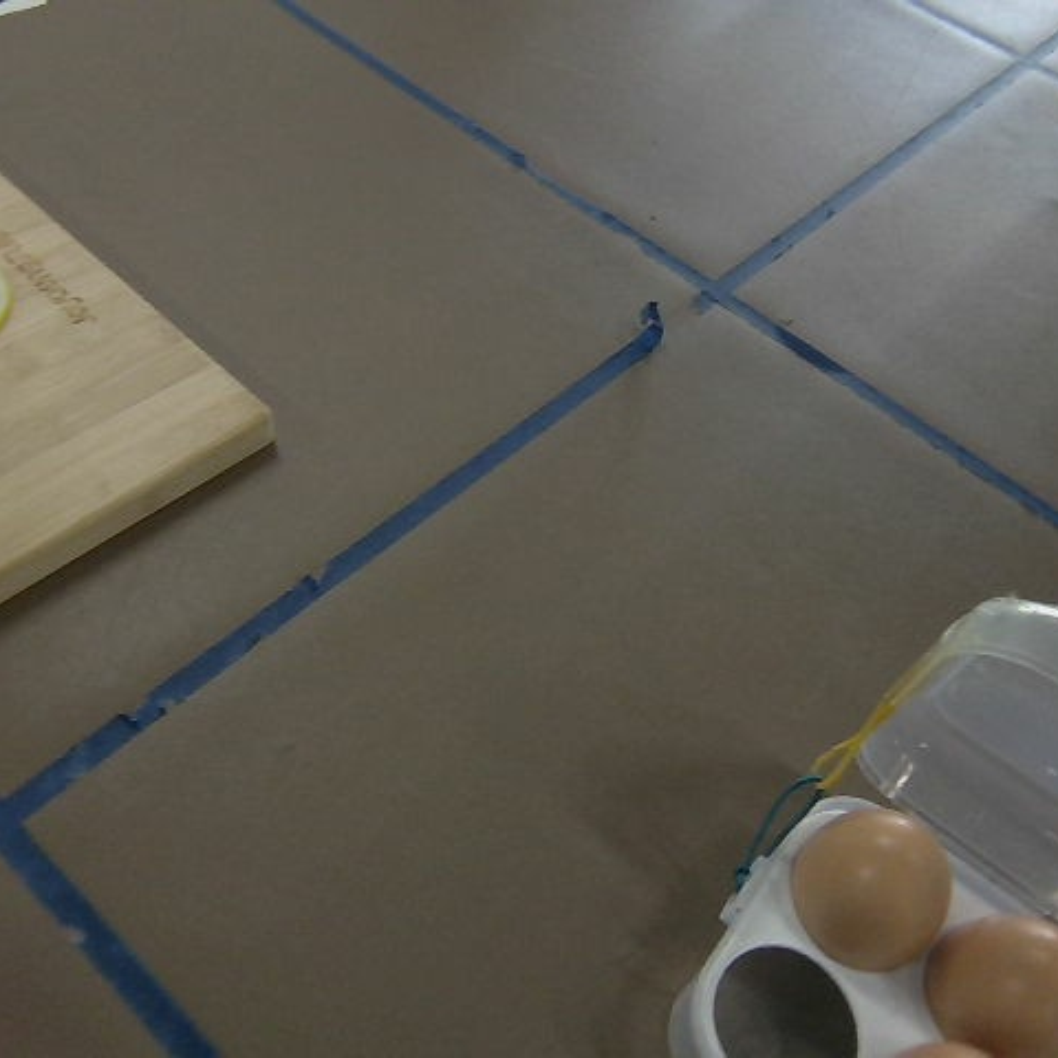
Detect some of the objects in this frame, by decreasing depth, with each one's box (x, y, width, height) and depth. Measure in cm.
1. brown egg: [791, 809, 161, 163], 28.4 cm
2. plastic egg carton: [670, 798, 359, 260], 28.3 cm

